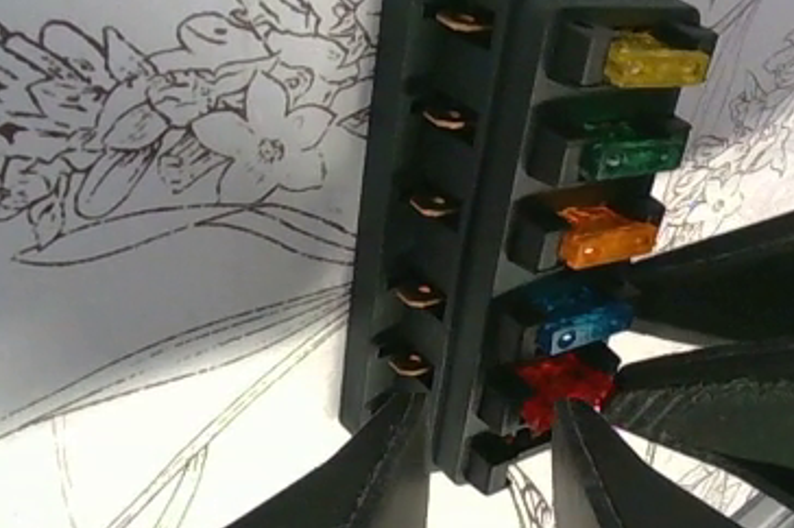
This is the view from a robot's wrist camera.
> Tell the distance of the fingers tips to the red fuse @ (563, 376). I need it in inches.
Approx. 0.7 inches.
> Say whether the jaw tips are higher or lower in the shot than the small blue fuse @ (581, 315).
Lower.
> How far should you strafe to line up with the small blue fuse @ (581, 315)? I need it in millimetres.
20 millimetres right.
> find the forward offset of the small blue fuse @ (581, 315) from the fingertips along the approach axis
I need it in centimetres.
Approx. 0.9 centimetres.
